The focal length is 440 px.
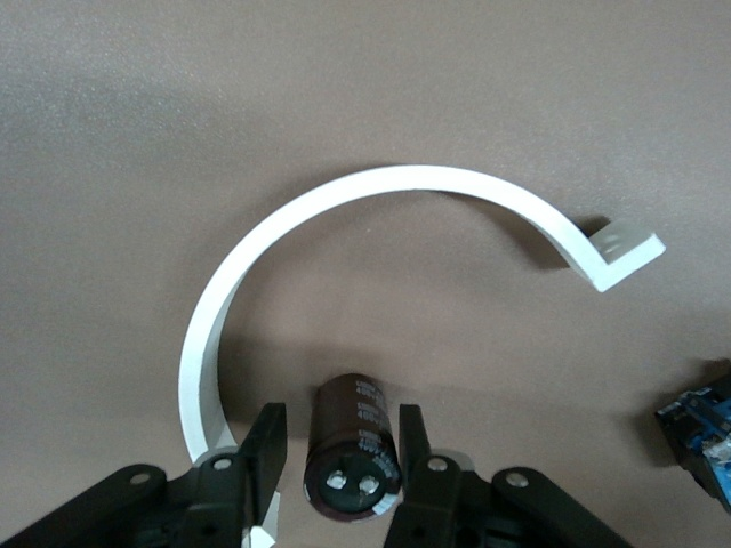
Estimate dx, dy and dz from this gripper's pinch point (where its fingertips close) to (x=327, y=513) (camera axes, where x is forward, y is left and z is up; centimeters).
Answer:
(-3.0, 0.2, -0.9)

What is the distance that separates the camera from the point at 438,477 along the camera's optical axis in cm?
11.2

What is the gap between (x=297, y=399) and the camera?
174mm

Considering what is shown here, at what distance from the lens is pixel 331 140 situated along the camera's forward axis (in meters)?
0.15

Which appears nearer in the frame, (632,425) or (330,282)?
(330,282)

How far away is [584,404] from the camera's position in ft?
0.60

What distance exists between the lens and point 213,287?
0.14 meters

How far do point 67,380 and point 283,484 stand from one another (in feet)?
0.31

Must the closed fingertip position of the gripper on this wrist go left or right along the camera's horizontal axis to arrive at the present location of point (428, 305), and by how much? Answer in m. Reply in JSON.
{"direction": "right", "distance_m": 0.033}

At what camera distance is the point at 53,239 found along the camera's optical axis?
153 mm

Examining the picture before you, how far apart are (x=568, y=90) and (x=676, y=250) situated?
0.07m

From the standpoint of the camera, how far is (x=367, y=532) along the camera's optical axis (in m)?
0.19

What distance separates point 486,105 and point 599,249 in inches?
2.47

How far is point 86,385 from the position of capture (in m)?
0.17

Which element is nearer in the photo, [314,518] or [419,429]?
[419,429]

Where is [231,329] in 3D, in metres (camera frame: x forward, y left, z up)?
(0.165, 0.051, -0.019)

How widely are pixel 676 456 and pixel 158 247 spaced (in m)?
0.23

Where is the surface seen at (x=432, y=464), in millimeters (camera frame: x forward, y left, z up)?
(118, -17, -50)

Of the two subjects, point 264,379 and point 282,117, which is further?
point 264,379

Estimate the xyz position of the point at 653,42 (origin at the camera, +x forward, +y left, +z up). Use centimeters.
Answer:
(14.9, -9.7, 8.0)

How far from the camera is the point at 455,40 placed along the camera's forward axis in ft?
0.48

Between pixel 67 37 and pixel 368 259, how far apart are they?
0.12 metres

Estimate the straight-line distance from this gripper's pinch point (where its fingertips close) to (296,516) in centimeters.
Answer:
5.0

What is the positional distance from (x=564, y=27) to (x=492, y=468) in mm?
171

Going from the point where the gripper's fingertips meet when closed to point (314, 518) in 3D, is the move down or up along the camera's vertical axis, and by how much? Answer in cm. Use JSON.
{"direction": "down", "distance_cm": 4.1}
